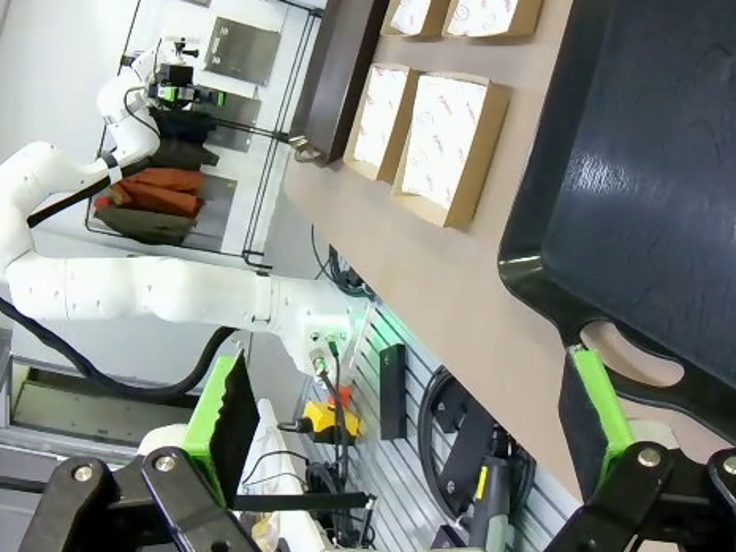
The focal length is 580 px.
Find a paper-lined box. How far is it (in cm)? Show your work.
Location: (458, 114)
Edge pixels: (430, 221), (467, 74)
Size in pixels = sqrt((467 - 430)^2 + (221 - 74)^2) = 152 px
True size ≈ 15.3 cm
Distance from the camera = focal length * true size / size in pixels = 580 * 15.3 / 152 = 58.4 cm
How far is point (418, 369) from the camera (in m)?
0.84
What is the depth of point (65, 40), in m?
3.48
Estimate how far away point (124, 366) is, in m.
4.20
